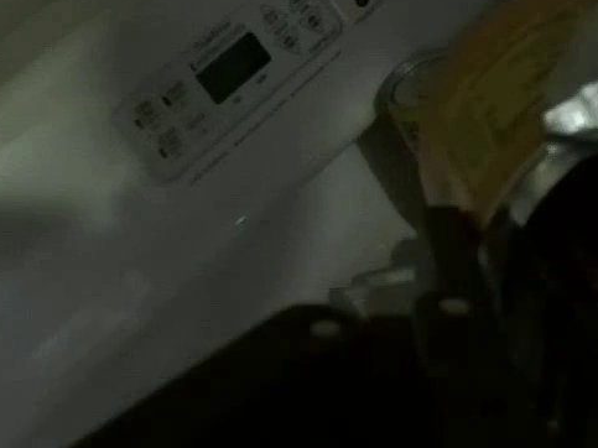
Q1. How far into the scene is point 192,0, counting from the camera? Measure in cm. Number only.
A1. 51.0

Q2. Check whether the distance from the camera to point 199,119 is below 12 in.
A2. No.

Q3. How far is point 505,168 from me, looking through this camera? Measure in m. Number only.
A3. 0.157

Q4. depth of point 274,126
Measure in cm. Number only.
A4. 53.6

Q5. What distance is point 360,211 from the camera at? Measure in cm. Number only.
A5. 64.5

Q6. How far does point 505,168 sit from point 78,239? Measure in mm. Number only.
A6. 374

